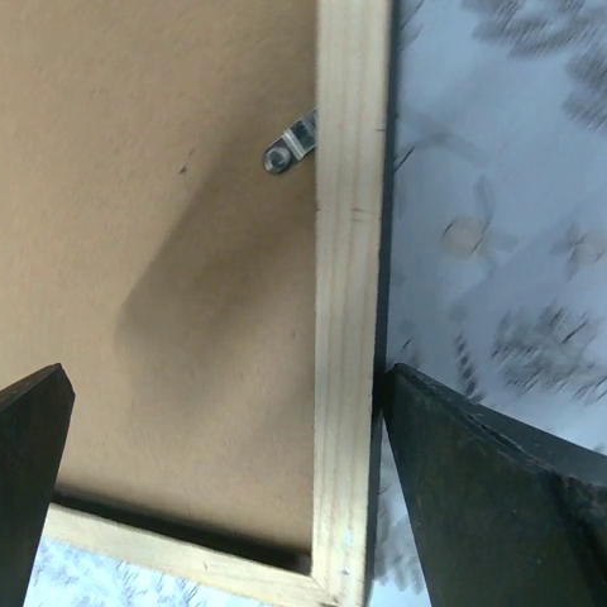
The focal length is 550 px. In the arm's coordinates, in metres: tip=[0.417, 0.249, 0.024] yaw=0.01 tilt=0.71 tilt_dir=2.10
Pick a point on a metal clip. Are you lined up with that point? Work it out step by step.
Metal clip: at (295, 144)
Where the gripper would land, going straight down: (248, 356)
Error right in the image ≈ 0.015 m
Error up in the image ≈ 0.060 m
Image right, in the arm's axes = (cos(yaw), sin(yaw)) = (cos(0.01), sin(0.01)) = (1.000, 0.010)
Image up, in the arm's axes = (-sin(yaw), cos(yaw)) = (-0.010, 1.000)
Move = error right * image right + error up * image up = 0.015 * (1.000, 0.010) + 0.060 * (-0.010, 1.000) = (0.014, 0.060) m
Target = tip + move = (0.417, 0.249) + (0.014, 0.060) = (0.431, 0.309) m
Distance to move = sqrt(0.014^2 + 0.060^2) = 0.062 m
Lined up (within 0.02 m)? 0.062 >= 0.02, so no
